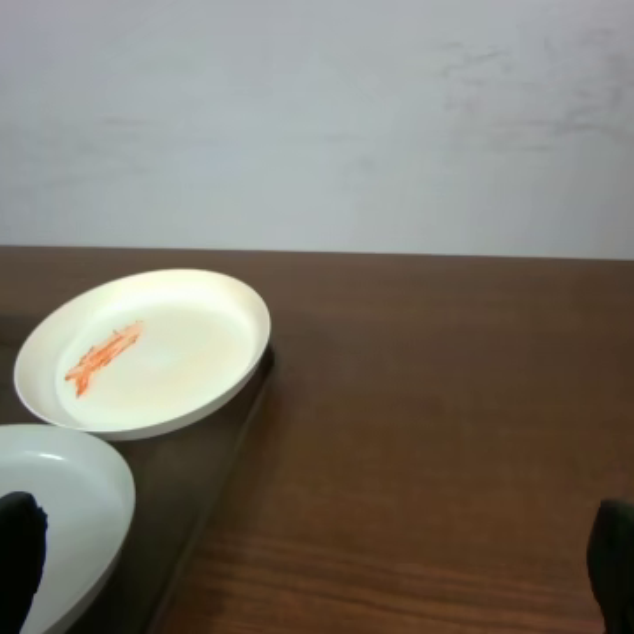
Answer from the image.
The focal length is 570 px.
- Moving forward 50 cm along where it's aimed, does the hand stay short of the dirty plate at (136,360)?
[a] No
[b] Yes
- a
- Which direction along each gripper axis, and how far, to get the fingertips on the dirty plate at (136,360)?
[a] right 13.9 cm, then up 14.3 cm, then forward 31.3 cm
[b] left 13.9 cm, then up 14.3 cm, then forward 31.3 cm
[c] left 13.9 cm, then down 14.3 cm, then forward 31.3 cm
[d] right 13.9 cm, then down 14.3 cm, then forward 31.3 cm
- c
